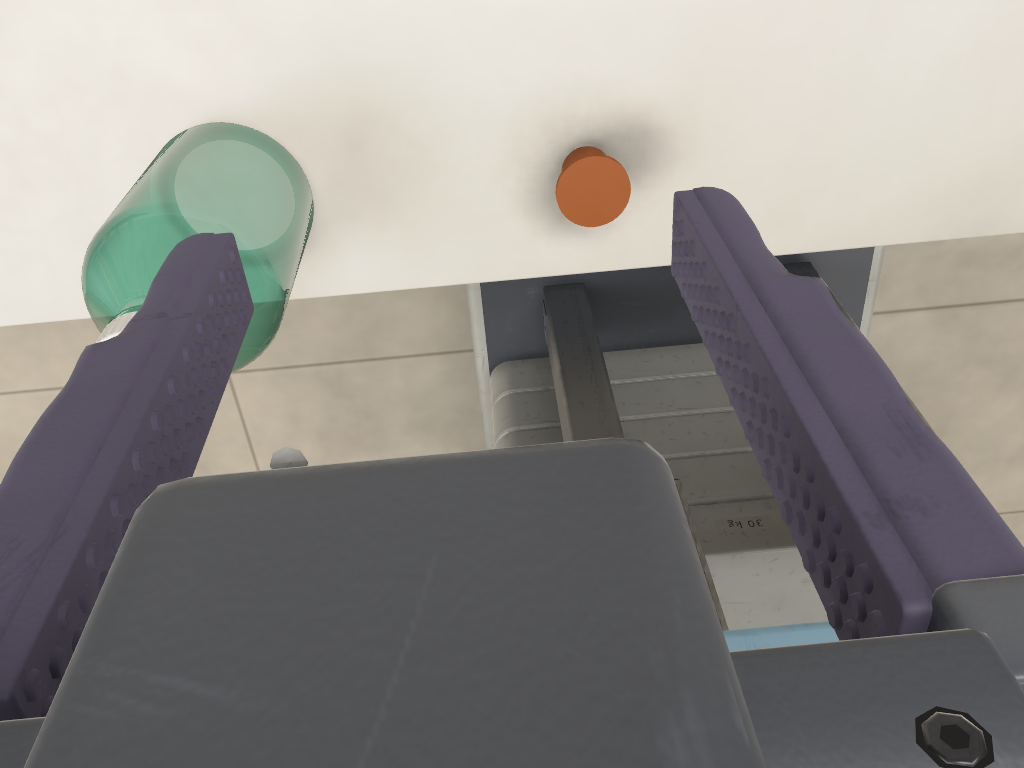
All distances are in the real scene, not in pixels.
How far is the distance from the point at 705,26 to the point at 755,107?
0.179 ft

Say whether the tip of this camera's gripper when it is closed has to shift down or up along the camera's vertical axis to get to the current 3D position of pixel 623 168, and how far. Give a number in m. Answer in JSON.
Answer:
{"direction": "up", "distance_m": 0.088}

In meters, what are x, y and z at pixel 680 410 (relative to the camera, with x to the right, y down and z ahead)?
(0.210, 0.033, 1.093)

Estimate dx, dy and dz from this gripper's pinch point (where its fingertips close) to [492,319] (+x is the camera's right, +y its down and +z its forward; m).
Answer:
(-0.016, -0.062, 1.013)

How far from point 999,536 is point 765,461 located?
0.035 m

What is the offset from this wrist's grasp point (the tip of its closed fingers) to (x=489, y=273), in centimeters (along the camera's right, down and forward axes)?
(-0.4, -4.2, 37.0)

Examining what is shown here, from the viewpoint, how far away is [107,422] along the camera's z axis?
112 millimetres

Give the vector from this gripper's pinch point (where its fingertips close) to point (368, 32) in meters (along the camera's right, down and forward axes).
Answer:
(-0.064, -0.157, 0.287)

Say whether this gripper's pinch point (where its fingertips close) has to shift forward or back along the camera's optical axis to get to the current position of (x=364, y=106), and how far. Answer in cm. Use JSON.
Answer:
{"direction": "forward", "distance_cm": 30.8}

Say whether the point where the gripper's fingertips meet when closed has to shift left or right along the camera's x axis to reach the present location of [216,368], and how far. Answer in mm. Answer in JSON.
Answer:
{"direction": "left", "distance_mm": 38}

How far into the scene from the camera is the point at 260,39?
0.452 metres

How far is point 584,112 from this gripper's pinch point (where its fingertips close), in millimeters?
344

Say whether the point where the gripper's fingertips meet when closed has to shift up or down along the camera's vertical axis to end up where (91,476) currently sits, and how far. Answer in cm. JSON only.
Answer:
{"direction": "down", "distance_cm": 3.6}

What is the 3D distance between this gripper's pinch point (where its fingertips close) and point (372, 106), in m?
0.339

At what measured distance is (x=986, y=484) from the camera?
1709 millimetres

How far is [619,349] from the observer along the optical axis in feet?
3.996

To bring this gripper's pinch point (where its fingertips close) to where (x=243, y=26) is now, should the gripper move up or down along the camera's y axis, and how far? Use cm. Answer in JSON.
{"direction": "up", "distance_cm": 15.8}

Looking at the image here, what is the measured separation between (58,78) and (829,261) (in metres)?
0.959

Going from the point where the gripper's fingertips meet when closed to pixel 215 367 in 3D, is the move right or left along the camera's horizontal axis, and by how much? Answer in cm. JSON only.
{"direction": "left", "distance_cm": 3.8}

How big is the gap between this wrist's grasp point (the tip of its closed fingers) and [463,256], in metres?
0.367
